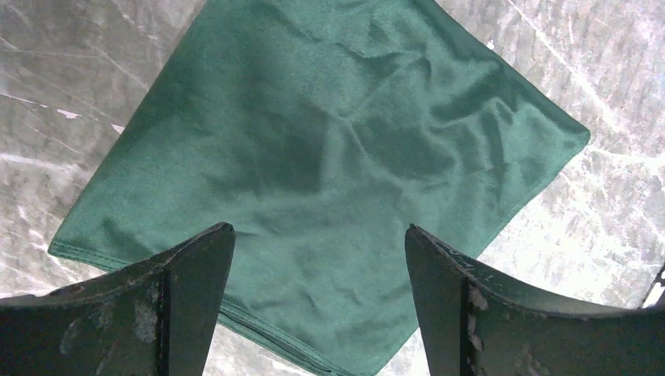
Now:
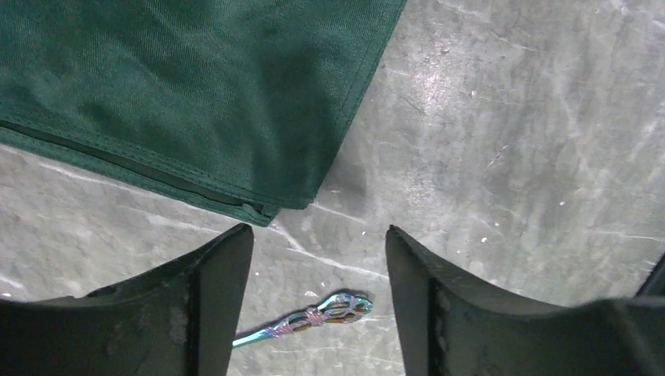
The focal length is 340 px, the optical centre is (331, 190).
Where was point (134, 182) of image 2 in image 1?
[276, 343]
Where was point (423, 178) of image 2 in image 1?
hidden
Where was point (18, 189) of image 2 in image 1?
hidden
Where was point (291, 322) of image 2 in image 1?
out of view
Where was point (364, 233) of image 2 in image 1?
out of view
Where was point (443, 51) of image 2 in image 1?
hidden
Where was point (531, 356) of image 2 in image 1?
on the gripper
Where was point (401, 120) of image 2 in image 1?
hidden
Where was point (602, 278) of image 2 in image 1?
out of view
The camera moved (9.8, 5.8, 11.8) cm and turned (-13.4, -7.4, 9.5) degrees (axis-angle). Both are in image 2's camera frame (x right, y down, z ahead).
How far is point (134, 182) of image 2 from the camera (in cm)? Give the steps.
Same point in image 1: (276, 343)
Lens distortion: small
Without the rotation = (276, 343) rotated by (13.4, 7.4, -9.5) degrees = (340, 257)
Shift in x = 340 - 134 = 206 px
Pixels from centre = 340 - 331 = 9 px
Depth = (focal length × move right - pixels from centre × move ahead) / shift = (340 × 9.8 - 9 × 11.8) / 206 = (3332 - 106.2) / 206 = 3225.8 / 206 = 15.7 cm
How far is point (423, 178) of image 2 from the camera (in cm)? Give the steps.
Same point in image 1: hidden, so can't triangulate
Depth by eye ≈ 16.7 cm
